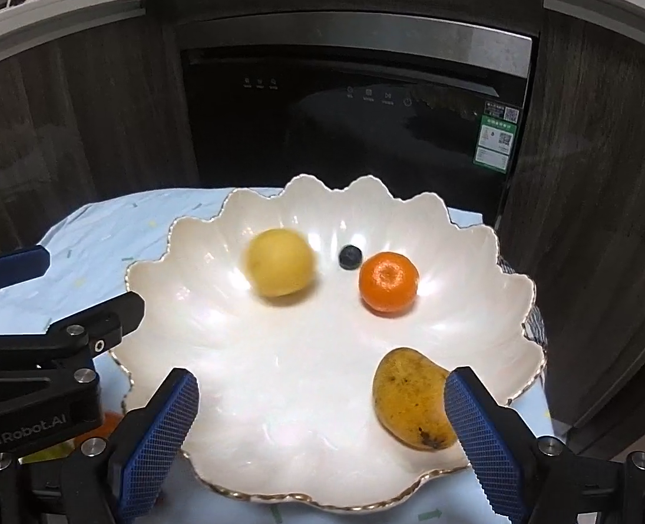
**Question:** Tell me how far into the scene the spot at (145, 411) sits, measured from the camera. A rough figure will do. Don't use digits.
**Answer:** eighty-five millimetres

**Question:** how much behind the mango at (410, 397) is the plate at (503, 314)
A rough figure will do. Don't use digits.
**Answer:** forty-one millimetres

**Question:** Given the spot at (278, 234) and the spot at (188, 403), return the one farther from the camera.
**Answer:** the spot at (278, 234)

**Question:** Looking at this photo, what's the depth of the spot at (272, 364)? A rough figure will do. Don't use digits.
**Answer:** two hundred fifty-four millimetres

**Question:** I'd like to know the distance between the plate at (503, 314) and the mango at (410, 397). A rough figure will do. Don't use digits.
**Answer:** ninety-six millimetres

